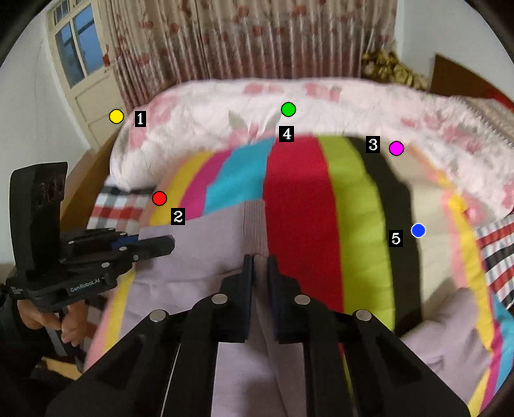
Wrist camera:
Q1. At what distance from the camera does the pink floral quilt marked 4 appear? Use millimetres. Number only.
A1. 426

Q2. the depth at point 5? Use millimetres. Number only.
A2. 143

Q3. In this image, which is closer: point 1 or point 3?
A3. point 3

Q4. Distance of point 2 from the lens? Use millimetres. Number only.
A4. 259

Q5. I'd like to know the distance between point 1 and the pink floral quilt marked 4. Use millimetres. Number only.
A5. 1845

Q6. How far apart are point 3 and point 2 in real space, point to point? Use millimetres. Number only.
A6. 356

